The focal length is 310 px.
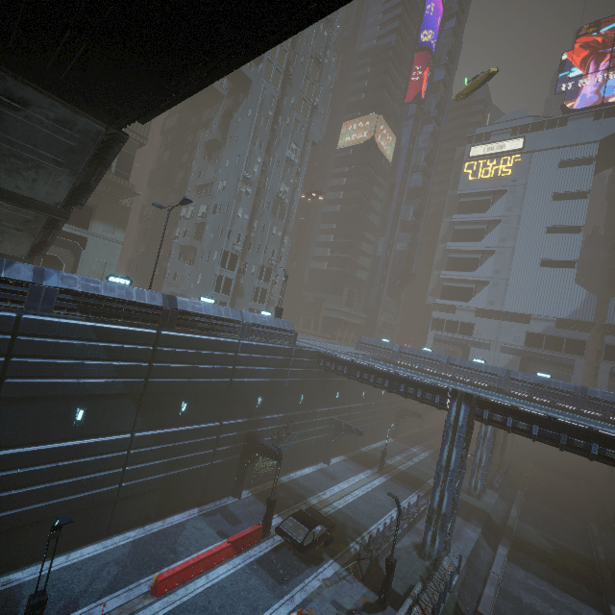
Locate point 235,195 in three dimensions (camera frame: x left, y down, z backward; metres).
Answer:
(8.52, -13.32, -36.59)

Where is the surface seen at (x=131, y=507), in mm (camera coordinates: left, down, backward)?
(10403, 11820, -18141)

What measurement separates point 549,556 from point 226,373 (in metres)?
32.3

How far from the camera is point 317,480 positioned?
94.9ft

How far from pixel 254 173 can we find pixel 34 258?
25221 millimetres

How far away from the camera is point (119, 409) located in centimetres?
1692

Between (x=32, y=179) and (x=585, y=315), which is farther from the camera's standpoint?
(x=585, y=315)

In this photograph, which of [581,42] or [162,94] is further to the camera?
[581,42]

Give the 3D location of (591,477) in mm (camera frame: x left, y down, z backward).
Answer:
(-45797, 27354, -49594)

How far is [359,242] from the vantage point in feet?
203

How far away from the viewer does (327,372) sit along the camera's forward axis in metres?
31.6

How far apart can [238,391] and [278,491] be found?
9.80 metres

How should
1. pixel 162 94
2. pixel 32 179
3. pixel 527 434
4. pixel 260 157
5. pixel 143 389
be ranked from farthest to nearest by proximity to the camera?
pixel 260 157
pixel 527 434
pixel 143 389
pixel 32 179
pixel 162 94

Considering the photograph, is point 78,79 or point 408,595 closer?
point 78,79

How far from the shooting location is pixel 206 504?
22.0 meters

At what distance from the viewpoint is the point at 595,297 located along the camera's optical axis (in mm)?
48188

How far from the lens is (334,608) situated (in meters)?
16.1

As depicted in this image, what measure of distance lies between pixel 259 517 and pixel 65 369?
16.3 meters

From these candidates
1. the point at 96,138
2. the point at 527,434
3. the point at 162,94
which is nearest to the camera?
the point at 162,94

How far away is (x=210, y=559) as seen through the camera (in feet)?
55.2

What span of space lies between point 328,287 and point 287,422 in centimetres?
3553

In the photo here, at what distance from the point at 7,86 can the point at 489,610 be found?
3519 centimetres

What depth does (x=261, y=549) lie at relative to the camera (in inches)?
749
